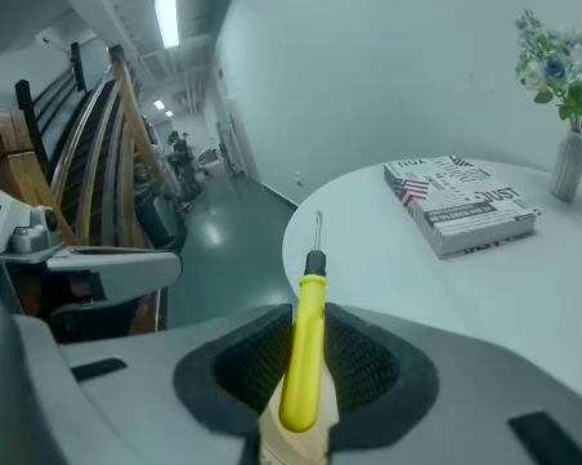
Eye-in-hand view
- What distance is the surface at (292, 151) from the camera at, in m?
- 1.420 m
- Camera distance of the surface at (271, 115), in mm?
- 1473 mm
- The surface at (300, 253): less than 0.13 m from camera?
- No
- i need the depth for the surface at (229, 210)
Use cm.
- 243.6 cm
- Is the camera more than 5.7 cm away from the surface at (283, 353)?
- Yes
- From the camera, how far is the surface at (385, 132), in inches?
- 24.8 in
